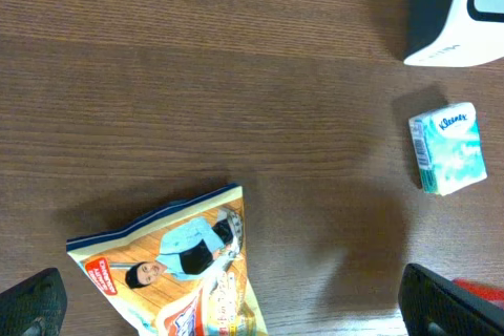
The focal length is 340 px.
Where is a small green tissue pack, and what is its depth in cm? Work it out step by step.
Pixel: (446, 148)
Edges: (440, 108), (456, 191)
Size in pixels = √((456 − 440)² + (191 − 108)²) = 85 px
Real size ≈ 7.8 cm
Distance from the camera = focal length × real size ÷ size in pixels = 340 × 7.8 ÷ 85 = 31.2 cm
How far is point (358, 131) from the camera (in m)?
0.32
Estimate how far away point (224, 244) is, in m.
0.26
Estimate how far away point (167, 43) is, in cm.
27.1
